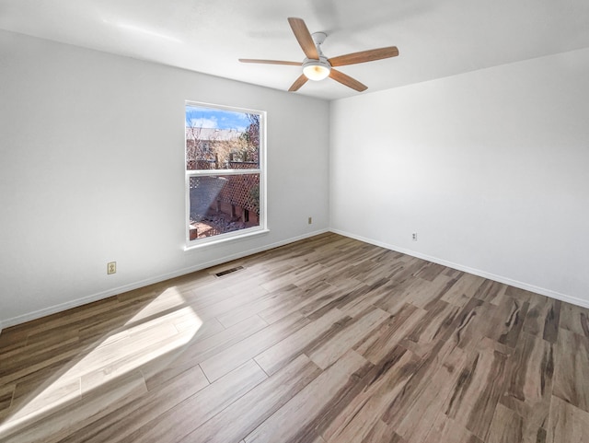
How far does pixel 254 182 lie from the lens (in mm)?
3938

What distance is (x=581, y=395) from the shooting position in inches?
64.0

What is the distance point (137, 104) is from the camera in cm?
270

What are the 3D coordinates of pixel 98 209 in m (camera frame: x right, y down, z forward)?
(-1.90, -0.12, 2.60)

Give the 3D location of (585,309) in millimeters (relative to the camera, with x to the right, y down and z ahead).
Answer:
(2775, 842, 2562)

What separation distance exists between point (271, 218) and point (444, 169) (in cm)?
245

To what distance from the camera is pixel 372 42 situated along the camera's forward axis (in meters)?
2.33

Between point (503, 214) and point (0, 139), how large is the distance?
4.77 metres

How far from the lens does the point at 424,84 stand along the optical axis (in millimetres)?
3463

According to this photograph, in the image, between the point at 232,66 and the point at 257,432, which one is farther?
the point at 232,66

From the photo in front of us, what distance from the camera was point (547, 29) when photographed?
6.84 ft

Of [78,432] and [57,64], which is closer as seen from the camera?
[78,432]

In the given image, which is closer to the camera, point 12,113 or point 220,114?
point 12,113

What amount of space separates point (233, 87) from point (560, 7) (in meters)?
3.03

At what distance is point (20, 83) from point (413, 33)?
318 cm

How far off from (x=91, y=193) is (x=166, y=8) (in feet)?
5.71

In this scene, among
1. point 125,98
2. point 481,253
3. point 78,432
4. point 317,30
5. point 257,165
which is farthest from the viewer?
point 257,165

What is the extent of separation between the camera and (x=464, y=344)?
2.07m

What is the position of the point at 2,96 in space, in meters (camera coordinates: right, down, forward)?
(-2.27, -0.97, 2.09)

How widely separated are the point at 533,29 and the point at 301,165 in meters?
2.93

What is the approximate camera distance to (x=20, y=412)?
1.50m

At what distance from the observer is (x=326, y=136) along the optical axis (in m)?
4.74

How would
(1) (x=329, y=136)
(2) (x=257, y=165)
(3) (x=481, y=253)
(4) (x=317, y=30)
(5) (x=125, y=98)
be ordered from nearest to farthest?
1. (4) (x=317, y=30)
2. (5) (x=125, y=98)
3. (3) (x=481, y=253)
4. (2) (x=257, y=165)
5. (1) (x=329, y=136)
